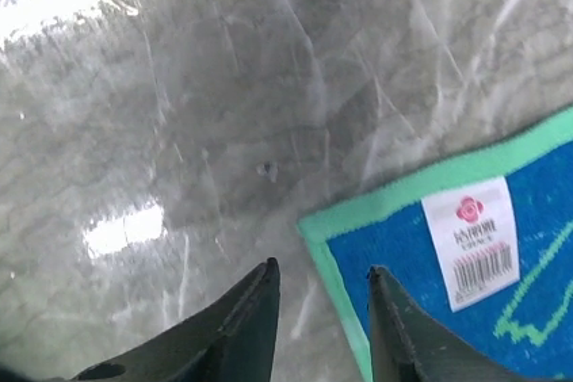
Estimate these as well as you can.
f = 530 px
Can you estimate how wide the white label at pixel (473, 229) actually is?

Somewhere near 3.1 cm.

